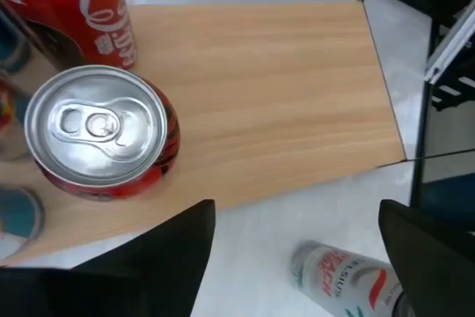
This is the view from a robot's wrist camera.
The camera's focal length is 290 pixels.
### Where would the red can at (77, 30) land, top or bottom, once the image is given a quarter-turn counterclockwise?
bottom

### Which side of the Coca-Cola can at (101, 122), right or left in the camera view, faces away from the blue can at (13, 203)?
right

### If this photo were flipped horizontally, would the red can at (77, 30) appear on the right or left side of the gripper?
right

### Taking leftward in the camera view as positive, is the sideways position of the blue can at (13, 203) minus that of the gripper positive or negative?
positive

